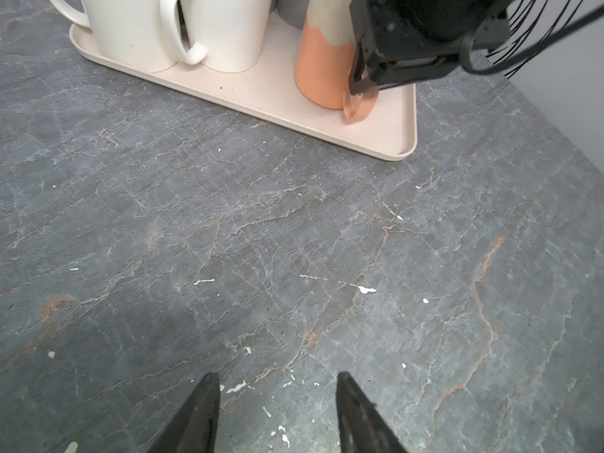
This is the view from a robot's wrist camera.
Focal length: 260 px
A person stands opposite the camera, facing it. Is 'reach left from the white mug at (225, 24)' the right advice for getting the glossy orange ceramic mug at (328, 36)? -> Yes.
If the photo were cut along a vertical line running between the glossy orange ceramic mug at (328, 36) and the white mug at (225, 24), which piece would hold the glossy orange ceramic mug at (328, 36), the right or left one? -> Right.
